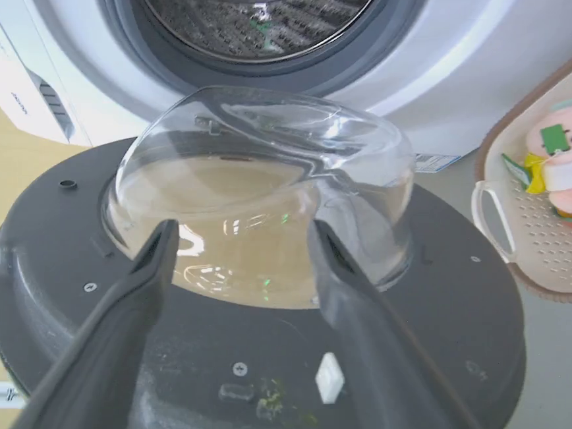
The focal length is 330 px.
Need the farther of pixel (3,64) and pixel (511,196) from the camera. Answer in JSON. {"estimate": "pixel (511,196)"}
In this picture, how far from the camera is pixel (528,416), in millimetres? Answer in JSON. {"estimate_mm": 549}
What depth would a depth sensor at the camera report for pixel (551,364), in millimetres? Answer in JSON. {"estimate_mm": 527}
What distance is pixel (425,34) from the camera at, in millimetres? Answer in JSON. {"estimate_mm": 386}
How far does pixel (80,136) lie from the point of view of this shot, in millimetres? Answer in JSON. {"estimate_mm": 482}
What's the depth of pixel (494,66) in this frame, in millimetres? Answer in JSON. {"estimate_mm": 430}
